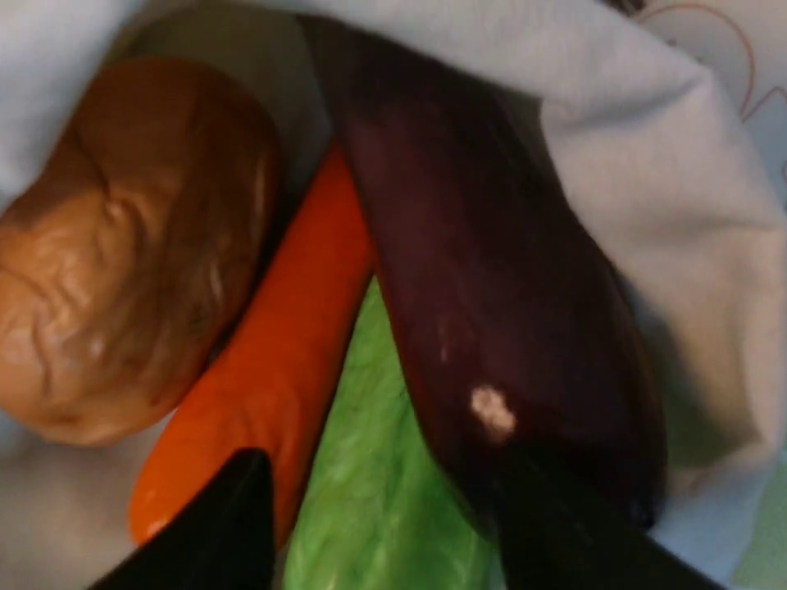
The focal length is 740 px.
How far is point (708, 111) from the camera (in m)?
0.12
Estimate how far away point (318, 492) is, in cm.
18.1
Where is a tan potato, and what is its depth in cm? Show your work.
Pixel: (109, 279)
Edges: (13, 417), (242, 90)
Apparent span = √((242 − 13)² + (417 − 90)²) = 399 px
Actual span ≈ 9.5 cm
Depth = focal length × actual span ÷ apparent span = 740 × 9.5 ÷ 399 = 17.6 cm
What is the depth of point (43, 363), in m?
0.16
